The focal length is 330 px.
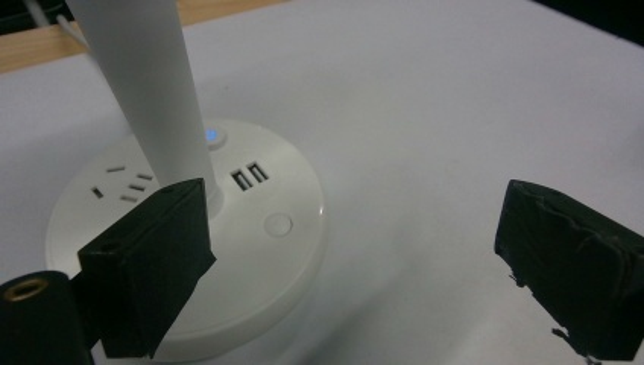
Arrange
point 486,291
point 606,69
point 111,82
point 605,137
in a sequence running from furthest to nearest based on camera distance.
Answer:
point 606,69, point 605,137, point 486,291, point 111,82

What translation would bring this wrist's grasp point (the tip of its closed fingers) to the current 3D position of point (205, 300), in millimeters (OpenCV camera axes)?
(-53, 36, 8)

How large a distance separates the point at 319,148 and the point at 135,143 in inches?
4.16

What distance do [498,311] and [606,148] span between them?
0.589 ft

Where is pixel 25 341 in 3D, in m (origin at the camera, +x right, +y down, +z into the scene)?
(-0.043, 0.023, 0.048)

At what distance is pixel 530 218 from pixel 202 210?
0.275ft

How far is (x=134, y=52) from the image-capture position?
8.1 cm

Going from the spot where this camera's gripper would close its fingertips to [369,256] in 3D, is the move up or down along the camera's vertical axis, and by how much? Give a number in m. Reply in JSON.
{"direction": "down", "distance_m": 0.031}

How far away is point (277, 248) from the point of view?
0.138 meters

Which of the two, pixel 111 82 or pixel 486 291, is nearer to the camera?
pixel 111 82

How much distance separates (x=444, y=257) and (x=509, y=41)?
282 millimetres

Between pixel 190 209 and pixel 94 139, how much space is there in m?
0.165

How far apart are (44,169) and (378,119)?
0.690ft

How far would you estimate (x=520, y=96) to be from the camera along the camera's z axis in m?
0.280

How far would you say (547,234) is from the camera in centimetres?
7.4

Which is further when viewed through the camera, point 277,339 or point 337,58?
point 337,58

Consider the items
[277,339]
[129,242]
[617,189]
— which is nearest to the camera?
[129,242]

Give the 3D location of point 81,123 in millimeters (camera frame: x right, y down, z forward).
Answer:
(-155, -38, 210)

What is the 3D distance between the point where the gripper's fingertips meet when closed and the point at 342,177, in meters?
0.091

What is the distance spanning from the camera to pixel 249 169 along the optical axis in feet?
0.529

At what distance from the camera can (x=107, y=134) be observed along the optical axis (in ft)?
0.678

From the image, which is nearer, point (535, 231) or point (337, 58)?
point (535, 231)

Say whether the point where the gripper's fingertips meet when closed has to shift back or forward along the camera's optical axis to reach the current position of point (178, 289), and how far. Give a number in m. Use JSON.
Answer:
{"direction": "back", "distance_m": 0.035}

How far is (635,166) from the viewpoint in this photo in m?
0.238

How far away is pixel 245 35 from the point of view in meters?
0.297

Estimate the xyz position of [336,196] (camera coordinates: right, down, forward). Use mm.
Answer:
(8, 8, 194)

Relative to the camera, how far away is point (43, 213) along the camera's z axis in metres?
0.169
